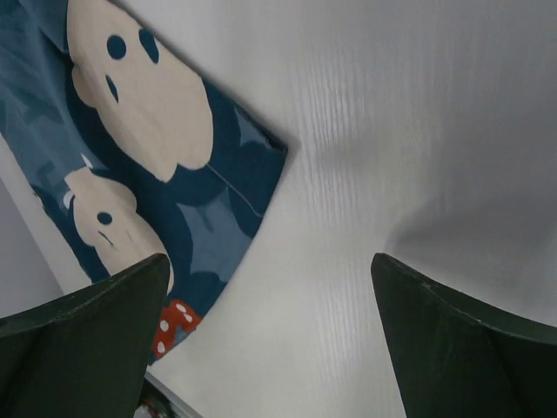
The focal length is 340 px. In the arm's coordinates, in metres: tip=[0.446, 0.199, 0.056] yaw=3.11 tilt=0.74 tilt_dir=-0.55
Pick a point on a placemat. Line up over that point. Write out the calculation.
Placemat: at (192, 174)
Going straight down, the gripper lands at: (309, 228)
Gap right in the image ≈ -0.086 m
Gap up in the image ≈ 0.004 m
Image right, in the arm's axes = (cos(yaw), sin(yaw)) = (cos(3.11), sin(3.11)) = (-1.000, 0.032)
Image up, in the arm's axes = (-sin(yaw), cos(yaw)) = (-0.032, -1.000)
Move = gap right · image right + gap up · image up = -0.086 · (-1.000, 0.032) + 0.004 · (-0.032, -1.000) = (0.086, -0.007) m
New position = tip + move = (0.446, 0.199) + (0.086, -0.007) = (0.532, 0.192) m
Length of the move = √(0.086² + (-0.007)²) = 0.086 m
Lined up before moving (within 0.02 m)? 0.086 ≥ 0.02, so no
